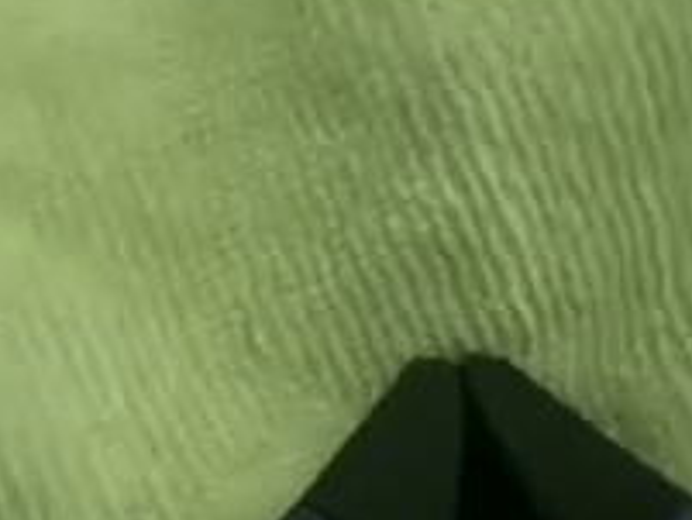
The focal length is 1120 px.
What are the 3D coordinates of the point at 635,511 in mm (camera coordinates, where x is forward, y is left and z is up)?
(73, -19, -16)

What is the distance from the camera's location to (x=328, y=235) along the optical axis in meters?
0.106

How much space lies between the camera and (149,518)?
105mm

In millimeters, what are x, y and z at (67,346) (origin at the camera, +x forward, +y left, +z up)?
(109, 27, -8)

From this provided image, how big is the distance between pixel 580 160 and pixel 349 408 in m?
0.031

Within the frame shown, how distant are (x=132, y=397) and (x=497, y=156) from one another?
0.042 meters

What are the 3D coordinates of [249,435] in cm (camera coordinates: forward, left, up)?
(10.7, 0.9, -1.7)

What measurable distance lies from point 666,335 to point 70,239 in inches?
2.27

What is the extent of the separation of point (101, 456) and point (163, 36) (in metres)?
0.041

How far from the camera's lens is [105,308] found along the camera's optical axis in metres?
0.110

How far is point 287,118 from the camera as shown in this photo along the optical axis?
0.107 meters

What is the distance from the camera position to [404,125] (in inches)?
4.05

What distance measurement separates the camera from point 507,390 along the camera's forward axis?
0.317 ft

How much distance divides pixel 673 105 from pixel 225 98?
4.2 cm

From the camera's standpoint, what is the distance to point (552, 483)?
0.078m

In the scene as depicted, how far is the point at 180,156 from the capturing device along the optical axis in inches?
4.33

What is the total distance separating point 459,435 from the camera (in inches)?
3.50

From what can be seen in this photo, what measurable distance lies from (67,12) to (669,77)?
59 millimetres
